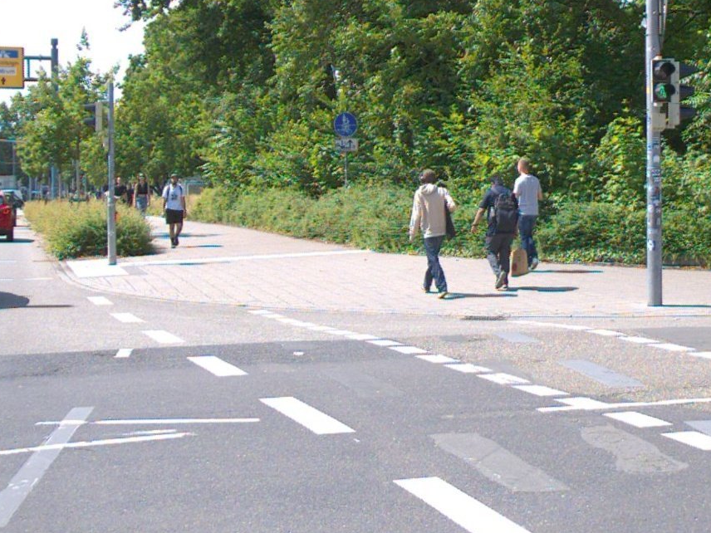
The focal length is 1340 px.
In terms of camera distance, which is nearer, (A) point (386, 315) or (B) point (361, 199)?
(A) point (386, 315)

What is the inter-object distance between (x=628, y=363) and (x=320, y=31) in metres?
24.6

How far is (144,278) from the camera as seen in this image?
2353cm

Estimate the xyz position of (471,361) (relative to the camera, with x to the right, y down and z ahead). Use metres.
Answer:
(1.00, 0.78, 11.56)

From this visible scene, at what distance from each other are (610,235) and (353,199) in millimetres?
9125

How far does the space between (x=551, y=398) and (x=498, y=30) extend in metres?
19.7

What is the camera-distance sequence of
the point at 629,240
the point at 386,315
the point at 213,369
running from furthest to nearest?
the point at 629,240
the point at 386,315
the point at 213,369

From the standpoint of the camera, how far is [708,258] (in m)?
22.7

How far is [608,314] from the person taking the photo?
16.9 meters

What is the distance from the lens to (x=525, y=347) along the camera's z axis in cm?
1259

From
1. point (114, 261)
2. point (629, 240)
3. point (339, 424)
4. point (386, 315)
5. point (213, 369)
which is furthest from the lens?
point (114, 261)

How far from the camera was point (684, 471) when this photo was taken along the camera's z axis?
6.99 meters

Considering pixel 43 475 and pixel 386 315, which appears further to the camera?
pixel 386 315

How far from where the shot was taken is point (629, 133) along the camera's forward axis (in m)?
28.1

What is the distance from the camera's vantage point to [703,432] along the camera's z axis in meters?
8.12

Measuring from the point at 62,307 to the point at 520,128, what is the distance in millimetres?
10448

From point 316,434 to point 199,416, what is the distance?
109 cm

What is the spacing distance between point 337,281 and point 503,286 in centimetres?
315

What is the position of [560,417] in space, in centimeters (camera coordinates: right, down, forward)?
(132, 92, 861)

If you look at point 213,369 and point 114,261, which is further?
point 114,261

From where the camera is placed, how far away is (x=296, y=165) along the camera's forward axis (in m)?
39.6

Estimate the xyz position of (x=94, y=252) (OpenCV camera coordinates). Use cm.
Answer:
(-582, -30, 3054)

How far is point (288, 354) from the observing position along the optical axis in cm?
1241
